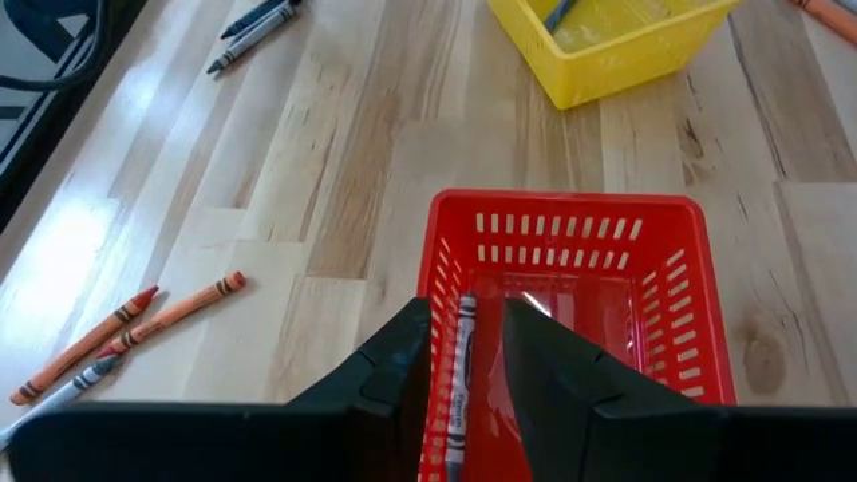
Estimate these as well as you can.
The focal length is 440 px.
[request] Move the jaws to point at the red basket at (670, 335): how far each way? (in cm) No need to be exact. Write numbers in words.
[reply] Nine centimetres to the right, four centimetres down.
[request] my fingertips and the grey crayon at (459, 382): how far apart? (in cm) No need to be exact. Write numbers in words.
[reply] Eleven centimetres.
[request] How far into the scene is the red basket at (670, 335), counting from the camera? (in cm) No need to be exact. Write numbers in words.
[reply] Eighteen centimetres.
